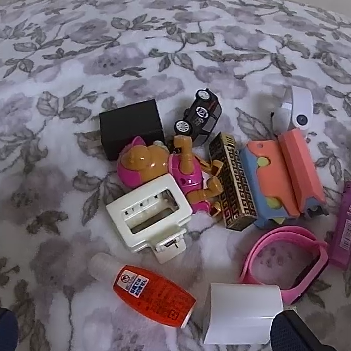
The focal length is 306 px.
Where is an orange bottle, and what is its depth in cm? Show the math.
Location: (154, 295)
Opposite edges: (130, 307), (149, 270)
Span in the image = √((149 - 130)² + (307 - 270)²) = 42 px
Actual span ≈ 2.6 cm
Distance = focal length · actual span / span in the image = 306 · 2.6 / 42 = 18.9 cm
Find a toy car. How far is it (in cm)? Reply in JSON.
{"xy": [199, 116], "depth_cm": 23.4}
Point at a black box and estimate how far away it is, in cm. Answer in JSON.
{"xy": [130, 128], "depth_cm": 23.5}
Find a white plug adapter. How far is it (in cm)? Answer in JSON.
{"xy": [242, 314], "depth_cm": 15.3}
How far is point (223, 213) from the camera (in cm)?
21.3
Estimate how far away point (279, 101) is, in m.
0.27
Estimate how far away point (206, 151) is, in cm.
25.2
